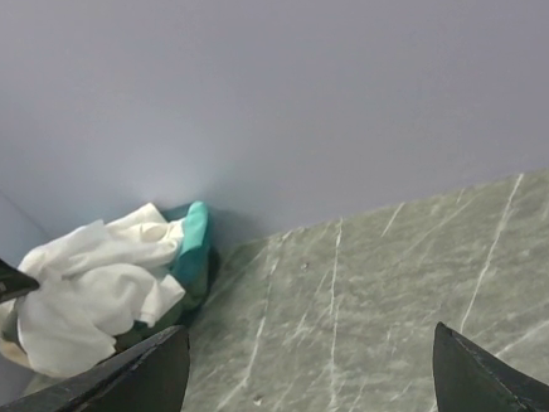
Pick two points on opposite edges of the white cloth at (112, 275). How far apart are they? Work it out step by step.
Actual size ≈ 23.9 cm
Edges: (19, 336), (181, 231)
Apparent size = sqrt((181 - 19)^2 + (336 - 231)^2) = 193 px
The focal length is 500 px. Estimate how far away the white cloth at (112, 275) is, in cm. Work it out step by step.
Depth = focal length * actual size / apparent size = 500 * 23.9 / 193 = 61.9 cm
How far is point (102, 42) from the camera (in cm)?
59.8
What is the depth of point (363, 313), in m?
0.545
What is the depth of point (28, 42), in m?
0.624
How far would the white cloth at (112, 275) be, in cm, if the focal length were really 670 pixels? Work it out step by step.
Depth = focal length * actual size / apparent size = 670 * 23.9 / 193 = 83.0 cm
